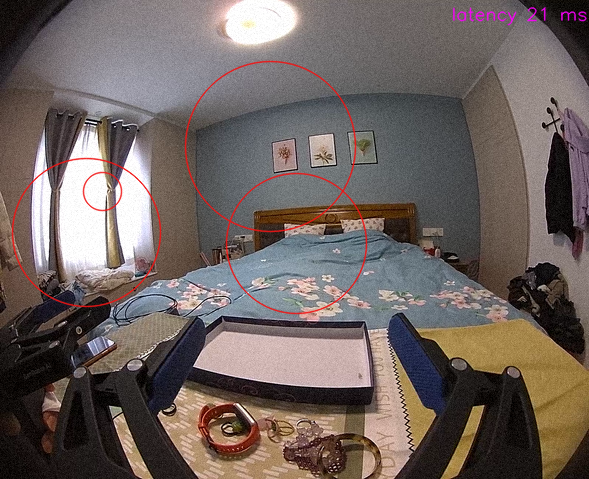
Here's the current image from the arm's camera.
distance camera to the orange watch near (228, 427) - 0.20 metres
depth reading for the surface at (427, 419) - 0.17 metres
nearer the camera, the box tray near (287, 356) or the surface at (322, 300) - The box tray near (287, 356)
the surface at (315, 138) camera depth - 2.35 metres
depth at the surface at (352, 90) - 2.05 metres
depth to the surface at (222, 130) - 2.67 metres
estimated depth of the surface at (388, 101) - 2.02 metres
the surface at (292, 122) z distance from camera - 2.39 metres
